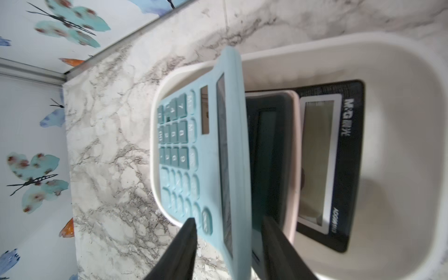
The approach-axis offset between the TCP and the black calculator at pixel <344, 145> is 5 cm.
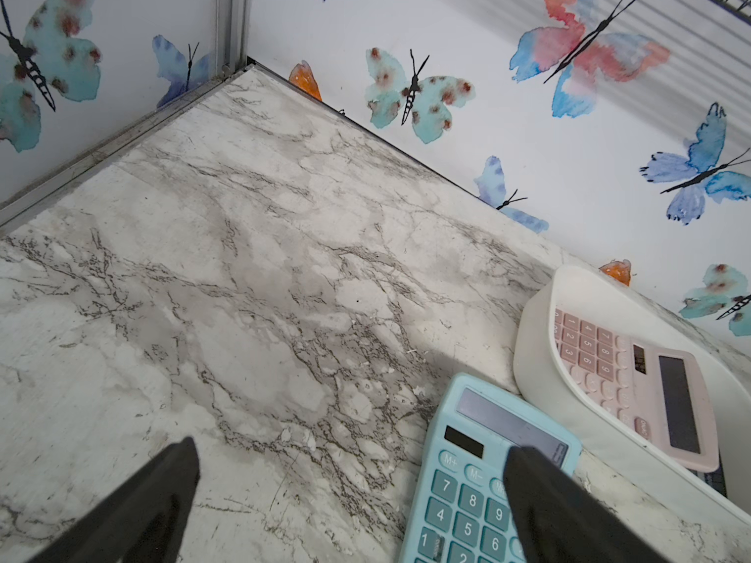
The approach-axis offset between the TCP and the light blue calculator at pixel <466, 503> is 8 cm.
